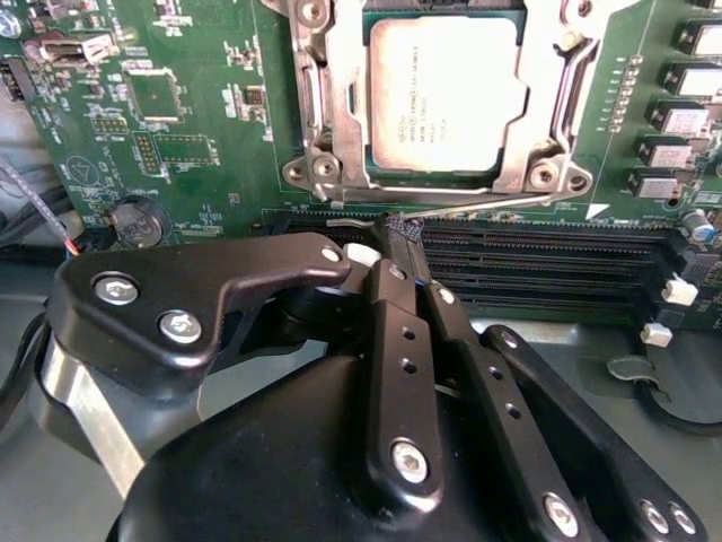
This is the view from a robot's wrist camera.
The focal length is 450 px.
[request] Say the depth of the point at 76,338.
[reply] 6.8 cm
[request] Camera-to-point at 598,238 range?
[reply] 15.5 cm
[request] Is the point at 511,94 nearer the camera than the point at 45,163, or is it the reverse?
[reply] The point at 511,94
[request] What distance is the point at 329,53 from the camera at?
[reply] 12.4 cm
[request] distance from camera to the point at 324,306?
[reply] 11.3 cm
